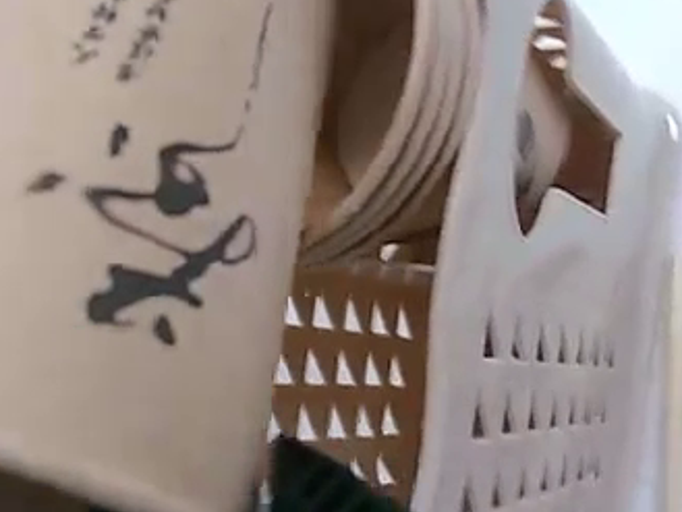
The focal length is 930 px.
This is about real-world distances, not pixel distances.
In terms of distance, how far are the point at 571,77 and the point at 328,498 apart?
0.385 feet

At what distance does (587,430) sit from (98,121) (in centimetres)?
17.8

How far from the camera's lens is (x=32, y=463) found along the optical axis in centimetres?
9.1

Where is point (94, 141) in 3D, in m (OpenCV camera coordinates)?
(-0.029, -0.013, 0.109)

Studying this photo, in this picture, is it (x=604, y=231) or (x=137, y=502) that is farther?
(x=604, y=231)

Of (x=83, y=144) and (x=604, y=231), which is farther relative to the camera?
(x=604, y=231)

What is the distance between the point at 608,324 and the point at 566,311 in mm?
37

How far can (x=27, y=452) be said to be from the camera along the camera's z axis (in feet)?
0.298

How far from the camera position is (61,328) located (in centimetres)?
9.8

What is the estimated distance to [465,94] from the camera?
0.518ft

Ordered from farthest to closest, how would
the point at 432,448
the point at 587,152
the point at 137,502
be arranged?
the point at 587,152, the point at 432,448, the point at 137,502

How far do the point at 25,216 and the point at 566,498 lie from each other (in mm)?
178

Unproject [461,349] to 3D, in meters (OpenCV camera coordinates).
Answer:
(0.022, 0.017, 0.171)

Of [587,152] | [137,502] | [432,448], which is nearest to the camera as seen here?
[137,502]

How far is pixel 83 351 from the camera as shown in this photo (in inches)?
3.87

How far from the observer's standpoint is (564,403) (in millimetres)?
231

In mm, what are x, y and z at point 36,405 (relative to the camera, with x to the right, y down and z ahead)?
(-31, 15, 93)

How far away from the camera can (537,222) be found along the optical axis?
19.9 centimetres

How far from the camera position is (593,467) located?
260 millimetres

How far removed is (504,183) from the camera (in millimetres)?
177

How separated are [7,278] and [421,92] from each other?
0.238 ft

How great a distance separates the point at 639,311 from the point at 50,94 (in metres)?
0.217
